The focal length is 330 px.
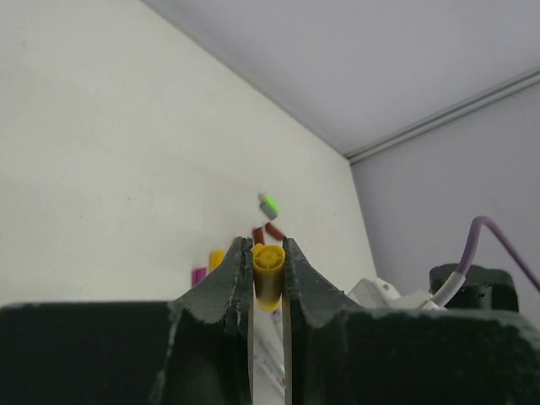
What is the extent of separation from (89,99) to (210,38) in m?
0.284

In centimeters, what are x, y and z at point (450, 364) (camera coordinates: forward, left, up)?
(3.0, -1.7, -1.5)

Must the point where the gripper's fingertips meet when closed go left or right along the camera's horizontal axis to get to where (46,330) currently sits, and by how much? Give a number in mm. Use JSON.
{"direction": "left", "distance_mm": 22}

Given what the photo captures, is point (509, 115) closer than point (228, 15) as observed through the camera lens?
No

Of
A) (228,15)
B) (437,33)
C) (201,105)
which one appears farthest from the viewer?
(437,33)

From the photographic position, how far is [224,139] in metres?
0.499

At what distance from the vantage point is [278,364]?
41.0cm

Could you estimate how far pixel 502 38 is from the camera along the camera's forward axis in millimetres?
622

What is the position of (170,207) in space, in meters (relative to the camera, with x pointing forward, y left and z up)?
(0.371, 0.112, -0.002)

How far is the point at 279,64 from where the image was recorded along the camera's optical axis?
0.618m

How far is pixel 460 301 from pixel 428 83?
0.579m

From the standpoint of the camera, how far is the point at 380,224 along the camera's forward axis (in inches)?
33.76

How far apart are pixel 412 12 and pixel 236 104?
0.332 m

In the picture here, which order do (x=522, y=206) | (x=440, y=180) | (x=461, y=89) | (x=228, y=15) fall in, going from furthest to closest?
(x=440, y=180), (x=461, y=89), (x=522, y=206), (x=228, y=15)

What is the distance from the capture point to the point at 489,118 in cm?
76.1

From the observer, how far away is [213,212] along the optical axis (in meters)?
0.424

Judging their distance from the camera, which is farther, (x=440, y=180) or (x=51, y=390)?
(x=440, y=180)

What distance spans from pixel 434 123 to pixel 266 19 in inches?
20.25

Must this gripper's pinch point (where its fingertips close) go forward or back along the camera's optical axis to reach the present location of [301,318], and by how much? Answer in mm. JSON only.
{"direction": "back", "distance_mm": 85}

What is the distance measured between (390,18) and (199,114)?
0.366 metres

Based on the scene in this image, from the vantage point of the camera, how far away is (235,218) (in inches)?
17.89

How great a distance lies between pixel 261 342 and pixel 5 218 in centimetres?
29.4

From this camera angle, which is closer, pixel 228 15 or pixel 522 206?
pixel 228 15

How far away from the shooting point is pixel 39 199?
267mm

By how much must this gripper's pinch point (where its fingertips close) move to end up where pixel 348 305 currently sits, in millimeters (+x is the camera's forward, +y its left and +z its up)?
(-73, -18, -5)

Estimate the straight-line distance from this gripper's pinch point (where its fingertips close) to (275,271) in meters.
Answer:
0.033

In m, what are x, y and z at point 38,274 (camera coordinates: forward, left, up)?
(0.248, 0.176, -0.052)
